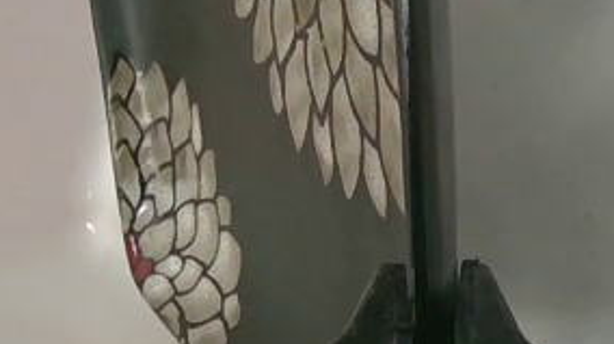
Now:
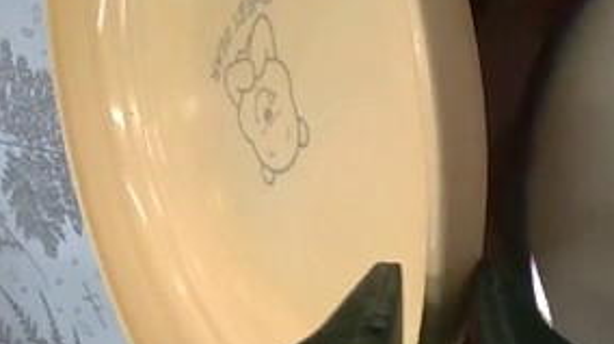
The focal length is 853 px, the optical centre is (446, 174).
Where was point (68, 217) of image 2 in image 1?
out of view
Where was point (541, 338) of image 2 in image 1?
on the gripper
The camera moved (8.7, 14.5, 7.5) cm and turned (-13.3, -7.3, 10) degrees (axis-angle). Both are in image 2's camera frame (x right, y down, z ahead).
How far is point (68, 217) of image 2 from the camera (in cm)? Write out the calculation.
Same point in image 1: out of view, so can't triangulate
Depth ≈ 33.6 cm
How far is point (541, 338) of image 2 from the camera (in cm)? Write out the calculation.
Same point in image 1: it moves with the camera, so can't triangulate
Depth ≈ 10.6 cm
